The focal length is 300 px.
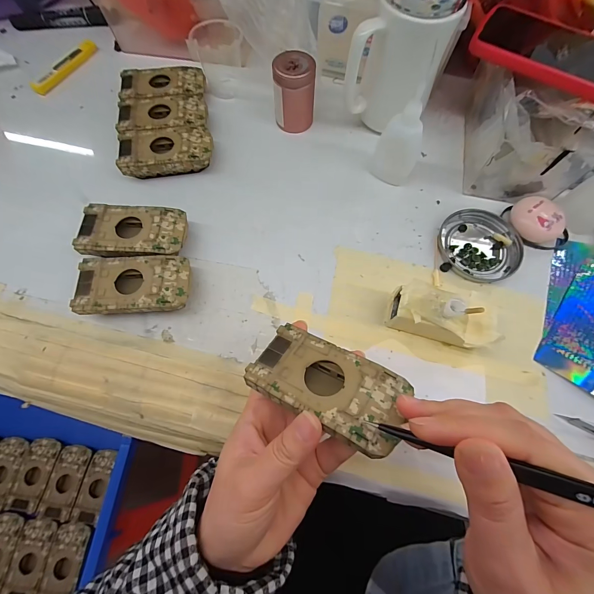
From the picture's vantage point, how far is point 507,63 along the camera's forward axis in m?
0.300

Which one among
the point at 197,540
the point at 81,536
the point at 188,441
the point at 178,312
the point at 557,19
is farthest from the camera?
the point at 81,536

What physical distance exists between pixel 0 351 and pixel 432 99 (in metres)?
0.535

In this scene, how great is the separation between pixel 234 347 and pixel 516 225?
11.85 inches

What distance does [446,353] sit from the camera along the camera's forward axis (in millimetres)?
269

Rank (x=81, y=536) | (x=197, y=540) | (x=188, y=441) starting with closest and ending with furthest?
(x=197, y=540) → (x=188, y=441) → (x=81, y=536)

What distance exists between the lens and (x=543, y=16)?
1.037ft

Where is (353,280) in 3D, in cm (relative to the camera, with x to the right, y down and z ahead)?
(5.5, -1.6, 29.4)

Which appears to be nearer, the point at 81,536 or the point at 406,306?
the point at 406,306

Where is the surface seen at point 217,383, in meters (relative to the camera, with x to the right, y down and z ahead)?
(-0.066, 0.072, 0.253)

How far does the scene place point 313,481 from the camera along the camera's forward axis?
0.665ft

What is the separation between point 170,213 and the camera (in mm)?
295

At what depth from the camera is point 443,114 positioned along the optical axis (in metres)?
0.375

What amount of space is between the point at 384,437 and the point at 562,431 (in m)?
0.191

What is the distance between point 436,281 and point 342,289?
0.090 meters

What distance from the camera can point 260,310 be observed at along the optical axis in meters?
0.283

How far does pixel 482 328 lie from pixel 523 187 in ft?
0.575

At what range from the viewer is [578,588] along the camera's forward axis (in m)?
0.116

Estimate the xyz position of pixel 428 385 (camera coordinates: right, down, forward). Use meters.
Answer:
(0.111, 0.075, 0.257)

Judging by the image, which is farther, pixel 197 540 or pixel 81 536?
pixel 81 536

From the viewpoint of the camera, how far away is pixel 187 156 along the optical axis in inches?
12.62

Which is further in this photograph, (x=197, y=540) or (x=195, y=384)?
(x=195, y=384)

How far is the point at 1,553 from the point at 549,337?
0.749 metres
